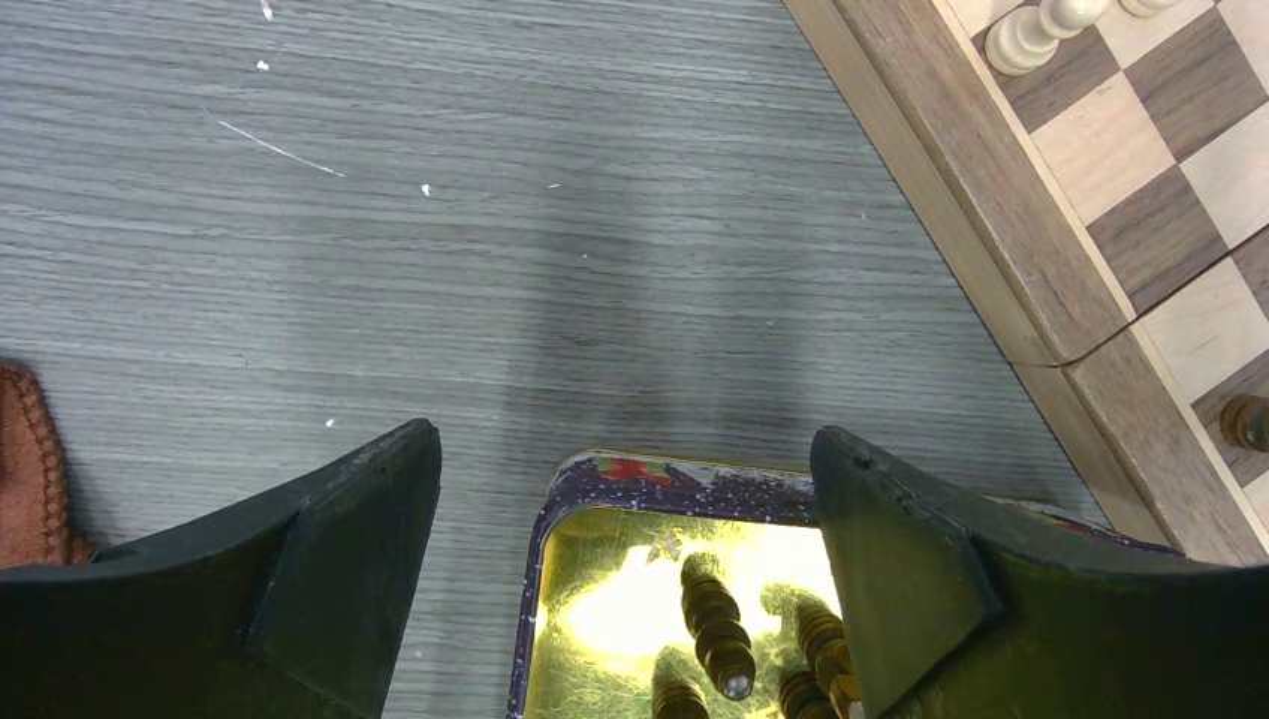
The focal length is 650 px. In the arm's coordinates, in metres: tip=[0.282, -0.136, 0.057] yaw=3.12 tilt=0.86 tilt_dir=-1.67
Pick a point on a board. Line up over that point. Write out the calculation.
Board: pixel (1081, 168)
Going straight down, the gripper lands at: (612, 422)
Gap right in the picture ≈ 0.123 m
Gap up in the picture ≈ 0.070 m
Picture right, in the arm's axes = (cos(yaw), sin(yaw)) = (cos(3.12), sin(3.12)) = (-1.000, 0.022)
Picture up, in the arm's axes = (-sin(yaw), cos(yaw)) = (-0.022, -1.000)
Move = gap right * picture right + gap up * picture up = 0.123 * (-1.000, 0.022) + 0.070 * (-0.022, -1.000) = (-0.125, -0.067) m
New position = tip + move = (0.282, -0.136) + (-0.125, -0.067) = (0.157, -0.203) m
Length of the move = sqrt((-0.125)^2 + (-0.067)^2) = 0.142 m
Lined up before the move (within 0.02 m)? 0.142 >= 0.02, so no
